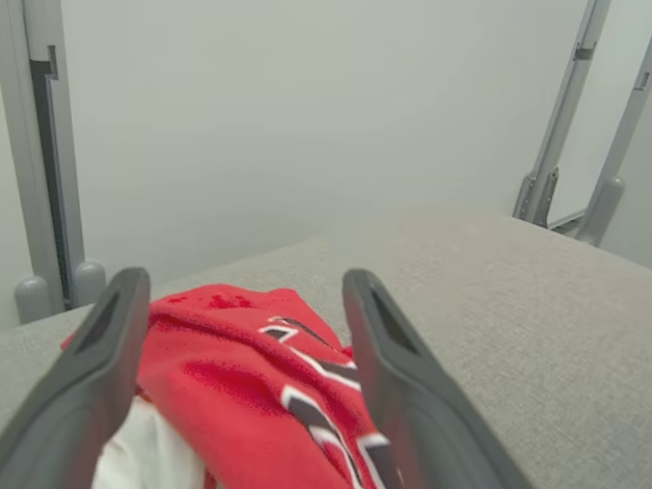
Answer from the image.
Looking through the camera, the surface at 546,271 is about 45.8 cm away.
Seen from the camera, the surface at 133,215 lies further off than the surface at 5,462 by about 57.9 cm.
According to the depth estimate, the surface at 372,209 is 95.1 cm from the camera.
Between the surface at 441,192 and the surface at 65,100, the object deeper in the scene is the surface at 441,192.
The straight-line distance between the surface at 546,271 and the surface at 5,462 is 45.9 cm.
